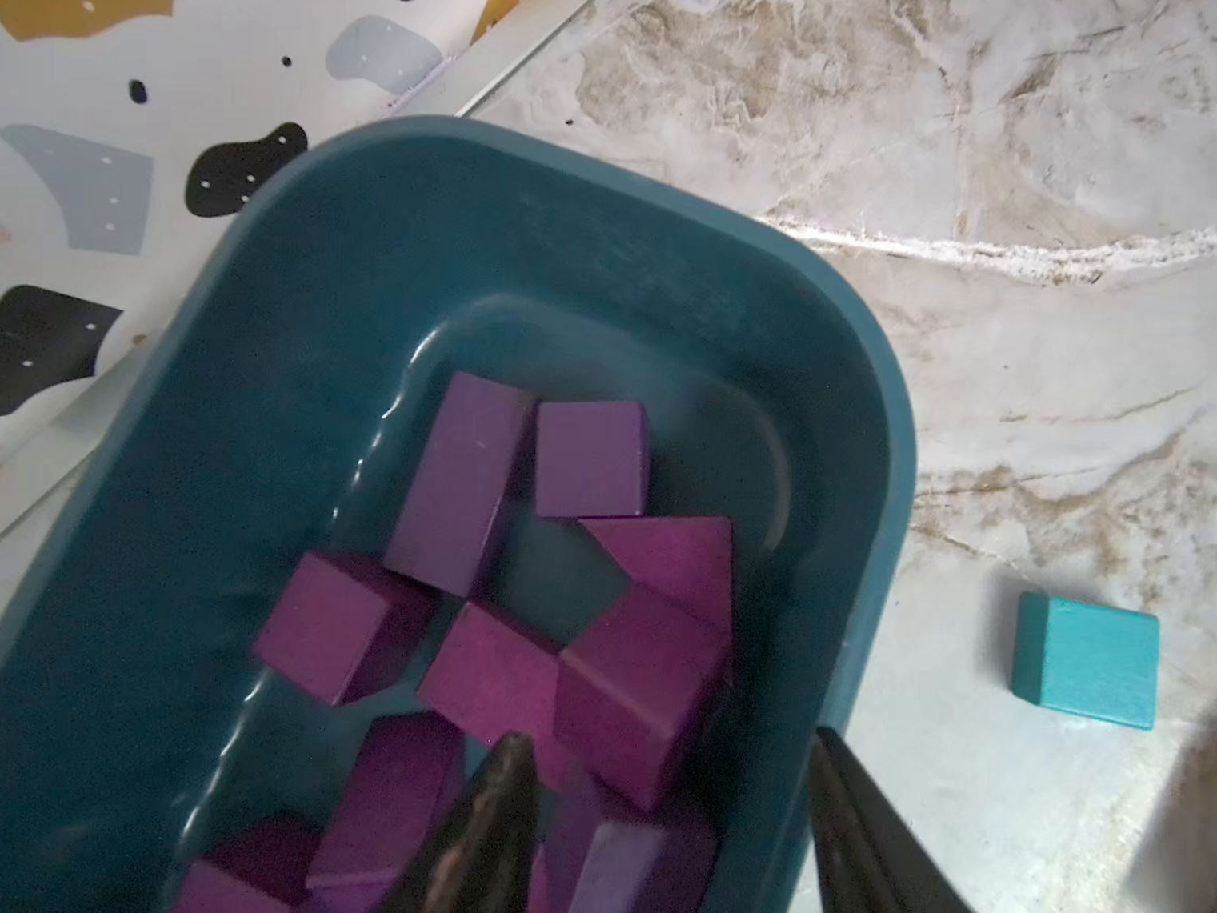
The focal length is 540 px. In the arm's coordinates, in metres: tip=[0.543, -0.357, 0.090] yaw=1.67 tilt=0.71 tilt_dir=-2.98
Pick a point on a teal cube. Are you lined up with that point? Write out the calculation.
Teal cube: pixel (1086, 650)
Where the gripper would land if lowered vertically: (679, 726)
Error right in the image ≈ 0.109 m
Error up in the image ≈ 0.011 m
Image right, in the arm's axes = (cos(yaw), sin(yaw)) = (cos(1.67), sin(1.67)) = (-0.099, 0.995)
Image up, in the arm's axes = (-sin(yaw), cos(yaw)) = (-0.995, -0.099)
Move = error right × image right + error up × image up = 0.109 × (-0.099, 0.995) + 0.011 × (-0.995, -0.099) = (-0.022, 0.107) m
Target = tip + move = (0.543, -0.357) + (-0.022, 0.107) = (0.521, -0.250) m
Distance to move = √((-0.022)² + 0.107²) = 0.109 m
Lined up (within 0.02 m)? 0.109 ≥ 0.02, so no
